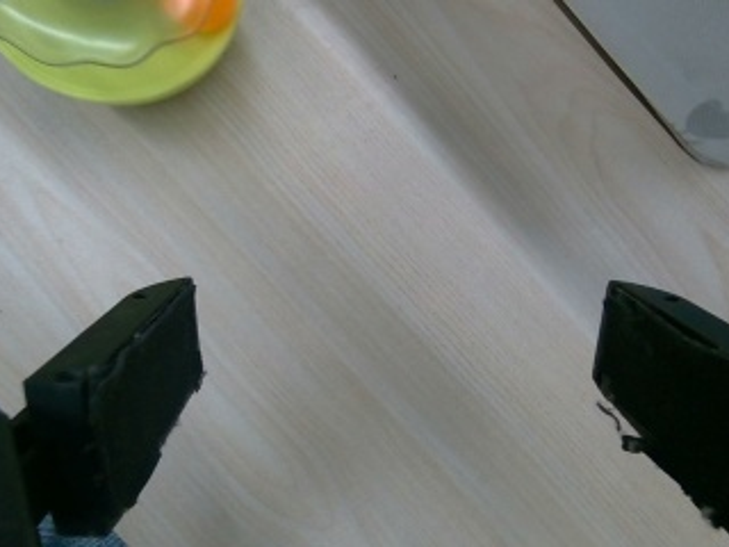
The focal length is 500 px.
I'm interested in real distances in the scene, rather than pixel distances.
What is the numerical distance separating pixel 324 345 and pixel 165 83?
0.359 ft

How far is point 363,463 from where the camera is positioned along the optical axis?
0.642 ft

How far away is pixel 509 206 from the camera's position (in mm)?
205

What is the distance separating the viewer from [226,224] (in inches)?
7.67

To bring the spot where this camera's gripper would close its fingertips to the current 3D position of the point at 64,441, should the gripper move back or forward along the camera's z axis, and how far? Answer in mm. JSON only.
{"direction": "back", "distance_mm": 50}

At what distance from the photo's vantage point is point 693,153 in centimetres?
20.8

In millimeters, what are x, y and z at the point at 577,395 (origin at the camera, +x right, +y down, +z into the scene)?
(87, 50, 204)

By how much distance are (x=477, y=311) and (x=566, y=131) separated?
3.34 inches

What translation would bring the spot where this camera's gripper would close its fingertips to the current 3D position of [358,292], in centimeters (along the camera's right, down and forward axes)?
(-0.9, 0.1, 8.6)

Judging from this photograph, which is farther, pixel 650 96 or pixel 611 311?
pixel 650 96

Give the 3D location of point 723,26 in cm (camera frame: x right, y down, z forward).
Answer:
(11.6, -8.0, 16.2)

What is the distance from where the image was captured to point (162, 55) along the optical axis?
0.158m

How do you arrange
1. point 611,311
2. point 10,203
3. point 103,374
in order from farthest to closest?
point 10,203 → point 611,311 → point 103,374

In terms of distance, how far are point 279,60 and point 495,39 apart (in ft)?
0.297

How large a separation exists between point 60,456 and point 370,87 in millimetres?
176

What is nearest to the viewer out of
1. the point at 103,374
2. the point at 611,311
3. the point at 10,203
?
the point at 103,374

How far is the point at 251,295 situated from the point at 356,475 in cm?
8.2

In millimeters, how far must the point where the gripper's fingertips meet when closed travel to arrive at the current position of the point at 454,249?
96

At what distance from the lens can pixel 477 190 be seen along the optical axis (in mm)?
204

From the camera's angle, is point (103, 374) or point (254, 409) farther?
point (254, 409)

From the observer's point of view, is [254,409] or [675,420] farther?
[254,409]

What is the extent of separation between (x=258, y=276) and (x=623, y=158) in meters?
0.160

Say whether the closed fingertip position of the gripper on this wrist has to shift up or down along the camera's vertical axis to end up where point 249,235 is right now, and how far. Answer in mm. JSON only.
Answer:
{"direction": "up", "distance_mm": 21}

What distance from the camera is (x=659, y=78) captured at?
0.193m

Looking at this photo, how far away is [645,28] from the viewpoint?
18.4cm

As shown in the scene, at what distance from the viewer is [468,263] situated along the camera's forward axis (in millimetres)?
203

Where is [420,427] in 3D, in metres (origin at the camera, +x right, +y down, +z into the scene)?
(0.022, 0.061, 0.198)
